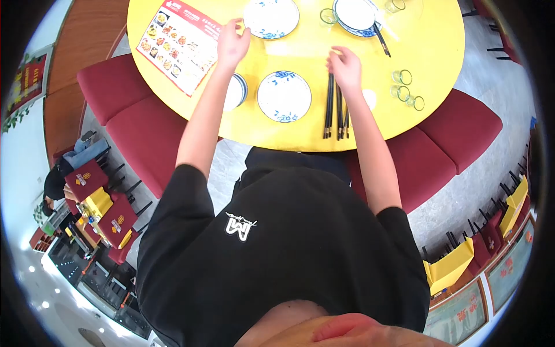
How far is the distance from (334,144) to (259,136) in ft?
0.865

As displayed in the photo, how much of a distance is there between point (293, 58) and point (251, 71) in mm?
140

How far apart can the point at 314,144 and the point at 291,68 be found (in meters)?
0.265

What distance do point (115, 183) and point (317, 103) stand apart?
249.8 cm

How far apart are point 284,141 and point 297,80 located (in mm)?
215

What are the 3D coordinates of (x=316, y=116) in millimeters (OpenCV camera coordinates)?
(147, -166, 544)

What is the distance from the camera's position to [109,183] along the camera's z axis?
5.105ft

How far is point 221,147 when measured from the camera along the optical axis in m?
1.449

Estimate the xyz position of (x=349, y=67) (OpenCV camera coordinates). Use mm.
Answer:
(171, -220, 317)

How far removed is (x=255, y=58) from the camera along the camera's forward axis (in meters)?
0.483

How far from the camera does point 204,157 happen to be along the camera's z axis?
343 millimetres

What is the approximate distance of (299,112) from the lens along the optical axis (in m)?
0.528

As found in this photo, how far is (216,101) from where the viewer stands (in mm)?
335

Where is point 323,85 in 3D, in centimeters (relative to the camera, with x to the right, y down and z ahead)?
(16.2, -25.7, 49.1)

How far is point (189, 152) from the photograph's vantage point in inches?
12.88

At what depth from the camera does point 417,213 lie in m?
1.405

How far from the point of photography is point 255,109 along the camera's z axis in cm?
56.7
